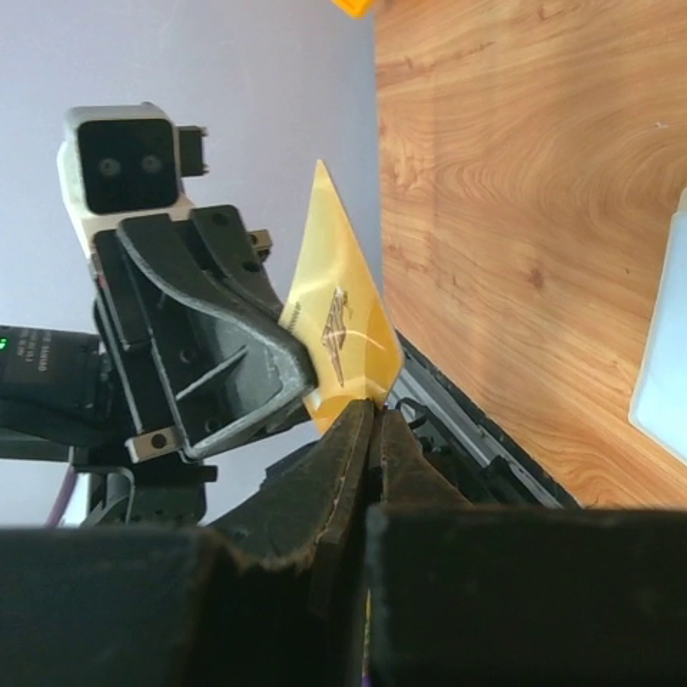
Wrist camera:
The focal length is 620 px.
The lateral offset of the thin stiff card at (337, 322) from the gripper fingertips is 10 millimeters to the left.
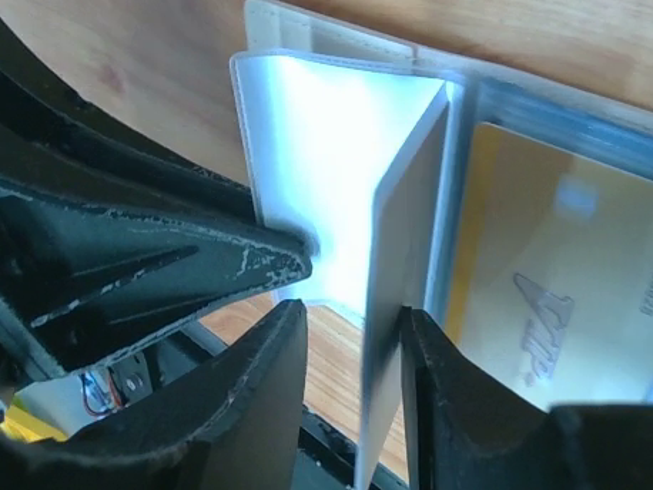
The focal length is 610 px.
The lateral offset of the yellow-gold credit card at (583, 288) from the gripper fingertips is 53 millimeters to the right.
